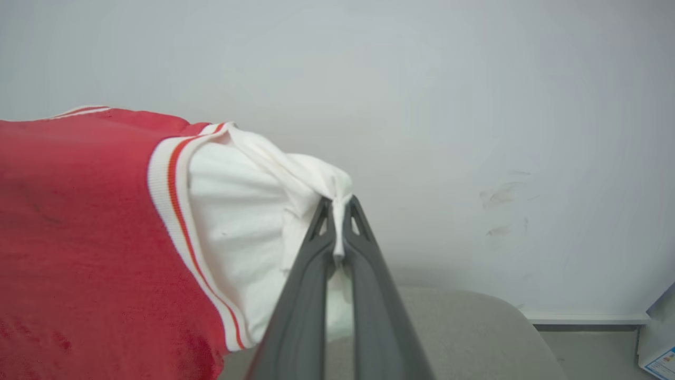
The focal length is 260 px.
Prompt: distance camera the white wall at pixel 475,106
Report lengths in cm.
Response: About 43 cm.

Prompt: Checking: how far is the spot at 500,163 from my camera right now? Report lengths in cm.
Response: Maybe 47 cm.

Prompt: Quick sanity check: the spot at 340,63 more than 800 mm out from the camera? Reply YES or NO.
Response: NO

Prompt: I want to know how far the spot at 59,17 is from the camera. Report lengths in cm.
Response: I'd say 40 cm.

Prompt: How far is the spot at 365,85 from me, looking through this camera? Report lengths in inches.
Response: 17 in from the camera.

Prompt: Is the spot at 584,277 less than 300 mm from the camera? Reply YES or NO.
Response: NO

